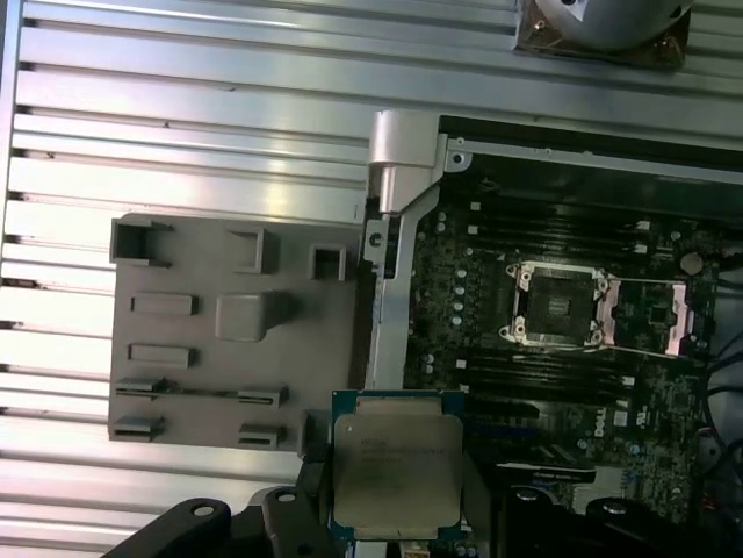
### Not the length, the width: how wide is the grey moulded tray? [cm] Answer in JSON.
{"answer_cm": 21.7}

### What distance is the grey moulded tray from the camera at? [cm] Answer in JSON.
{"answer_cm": 41.9}

